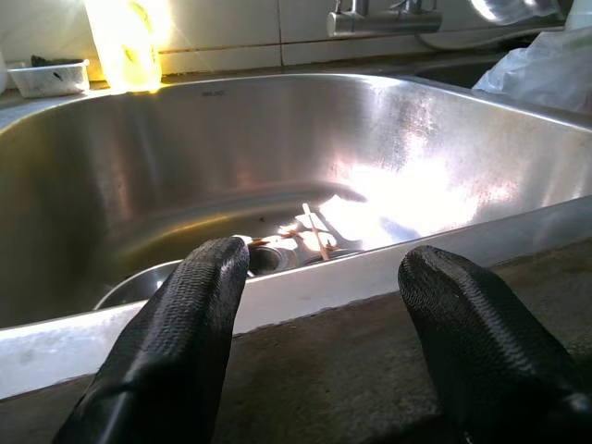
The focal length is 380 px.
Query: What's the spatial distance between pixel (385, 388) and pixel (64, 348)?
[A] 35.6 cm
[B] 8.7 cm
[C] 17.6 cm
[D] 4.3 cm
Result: B
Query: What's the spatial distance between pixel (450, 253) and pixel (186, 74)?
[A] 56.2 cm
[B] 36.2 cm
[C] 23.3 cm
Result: A
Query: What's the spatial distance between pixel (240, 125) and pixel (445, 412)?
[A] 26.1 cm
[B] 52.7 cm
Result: B
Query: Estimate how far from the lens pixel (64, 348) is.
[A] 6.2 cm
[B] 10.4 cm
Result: B
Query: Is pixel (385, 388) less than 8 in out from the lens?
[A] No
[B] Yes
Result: B
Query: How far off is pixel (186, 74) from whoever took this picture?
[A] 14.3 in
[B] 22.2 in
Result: B
